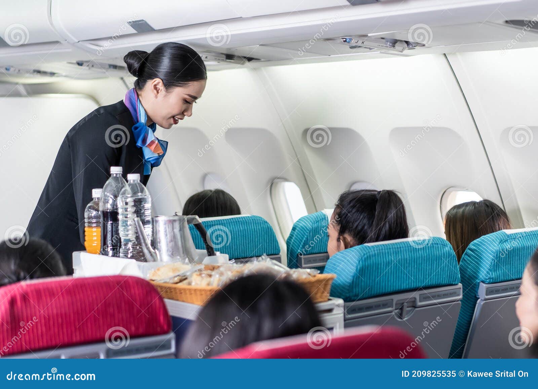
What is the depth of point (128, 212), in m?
2.250
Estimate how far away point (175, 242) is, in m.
2.211
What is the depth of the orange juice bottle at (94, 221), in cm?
240.4
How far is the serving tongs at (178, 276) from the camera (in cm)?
178.7
